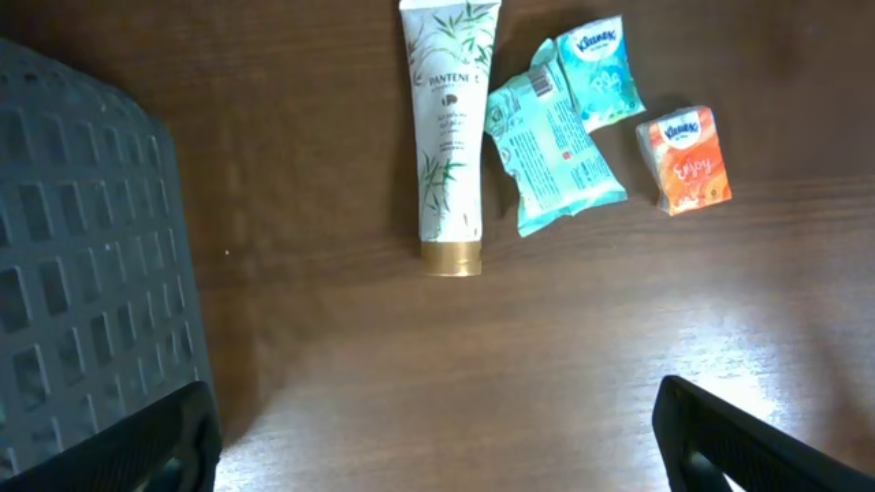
Q1. In a mirrored copy of the camera image, which side of the orange pack would the Pantene tube appear on: right or left?
A1. Right

Q2. Someone named the side of the Pantene tube that the orange pack is on and got it wrong. Which side did they name, right or left?
A2. Left

Q3. To move the grey basket located at [101, 328] away from the middle of the image, do I slide it right or left?
A3. Left

